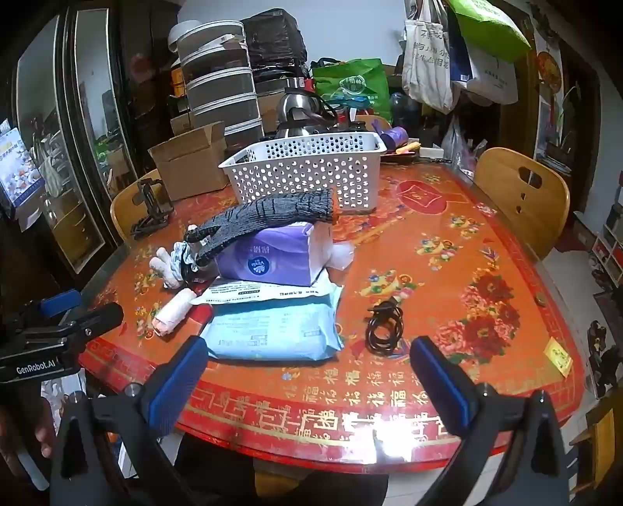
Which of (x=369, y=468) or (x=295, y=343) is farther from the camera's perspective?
(x=295, y=343)

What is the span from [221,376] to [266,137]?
0.71 metres

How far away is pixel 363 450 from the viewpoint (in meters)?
0.15

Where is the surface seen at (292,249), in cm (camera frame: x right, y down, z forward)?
(-1.6, -1.7, 23.2)

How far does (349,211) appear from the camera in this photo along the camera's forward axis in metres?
0.43

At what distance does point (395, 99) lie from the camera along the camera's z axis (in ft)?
3.20

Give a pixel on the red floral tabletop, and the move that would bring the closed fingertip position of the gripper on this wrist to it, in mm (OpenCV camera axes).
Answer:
(448, 273), offset (191, -28, 160)

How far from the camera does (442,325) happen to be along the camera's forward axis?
23.2 centimetres

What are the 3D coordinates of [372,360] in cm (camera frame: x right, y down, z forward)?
(6.3, 9.3, 21.8)

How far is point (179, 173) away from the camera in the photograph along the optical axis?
60.3 centimetres

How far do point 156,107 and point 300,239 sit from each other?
4.645 ft

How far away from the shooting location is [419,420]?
0.532 feet

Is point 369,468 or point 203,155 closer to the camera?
point 369,468

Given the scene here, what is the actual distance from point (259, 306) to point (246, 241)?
7.0 cm

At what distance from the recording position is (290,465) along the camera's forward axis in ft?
0.52

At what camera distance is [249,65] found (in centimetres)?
58.0

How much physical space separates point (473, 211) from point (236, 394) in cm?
51.8

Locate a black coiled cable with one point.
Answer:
(384, 329)

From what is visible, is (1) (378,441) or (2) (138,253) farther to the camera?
(2) (138,253)
